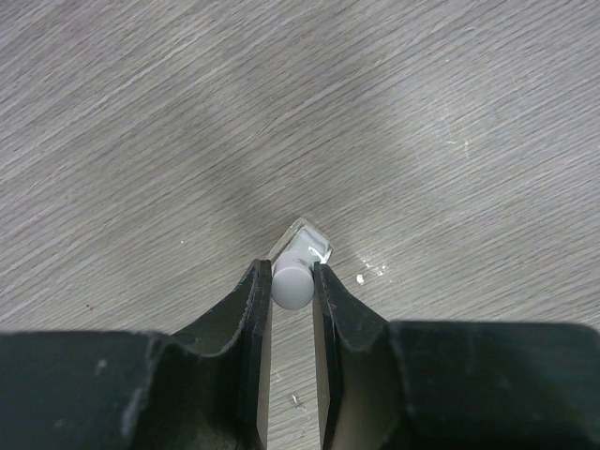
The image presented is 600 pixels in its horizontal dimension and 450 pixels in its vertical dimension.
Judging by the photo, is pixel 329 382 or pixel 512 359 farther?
pixel 329 382

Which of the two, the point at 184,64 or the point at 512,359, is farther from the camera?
the point at 184,64

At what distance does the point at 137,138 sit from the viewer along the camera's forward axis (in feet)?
0.600

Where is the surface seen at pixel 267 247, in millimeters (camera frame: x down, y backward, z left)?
(11, -192, 17)

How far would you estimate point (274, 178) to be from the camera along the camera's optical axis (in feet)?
0.601

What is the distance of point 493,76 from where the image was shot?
16.6cm

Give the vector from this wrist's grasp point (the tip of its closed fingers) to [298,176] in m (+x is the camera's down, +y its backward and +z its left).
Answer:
(-0.043, -0.033, -0.002)

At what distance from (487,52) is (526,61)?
0.018 meters

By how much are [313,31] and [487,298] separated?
15.8 cm

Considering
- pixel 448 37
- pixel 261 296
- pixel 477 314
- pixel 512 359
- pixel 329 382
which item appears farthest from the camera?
pixel 477 314

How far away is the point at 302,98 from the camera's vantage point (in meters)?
0.174

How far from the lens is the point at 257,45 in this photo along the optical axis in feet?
0.557

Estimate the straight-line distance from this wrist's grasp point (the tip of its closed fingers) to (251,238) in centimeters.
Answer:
4.9

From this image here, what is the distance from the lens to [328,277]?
4.83 inches

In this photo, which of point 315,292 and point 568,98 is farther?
point 568,98

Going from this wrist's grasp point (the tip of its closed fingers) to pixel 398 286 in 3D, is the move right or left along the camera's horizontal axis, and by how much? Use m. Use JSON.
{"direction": "right", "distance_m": 0.054}

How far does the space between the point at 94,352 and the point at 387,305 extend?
17.7 cm

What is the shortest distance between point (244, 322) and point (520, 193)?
6.12 inches

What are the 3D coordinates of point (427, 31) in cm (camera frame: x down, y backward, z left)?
(-8.8, -16.4, -5.7)

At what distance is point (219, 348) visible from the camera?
2.63 inches

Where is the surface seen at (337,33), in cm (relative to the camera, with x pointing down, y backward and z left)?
(-8.8, -16.6, -1.7)

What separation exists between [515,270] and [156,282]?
189 mm

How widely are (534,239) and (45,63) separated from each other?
0.256 meters

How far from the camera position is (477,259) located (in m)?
0.186

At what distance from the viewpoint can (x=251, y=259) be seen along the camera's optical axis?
19.3 cm

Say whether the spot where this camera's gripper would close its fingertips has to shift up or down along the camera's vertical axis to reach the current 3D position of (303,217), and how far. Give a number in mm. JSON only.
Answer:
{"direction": "up", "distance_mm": 23}

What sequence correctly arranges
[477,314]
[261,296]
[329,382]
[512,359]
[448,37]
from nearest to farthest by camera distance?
[512,359] < [329,382] < [261,296] < [448,37] < [477,314]
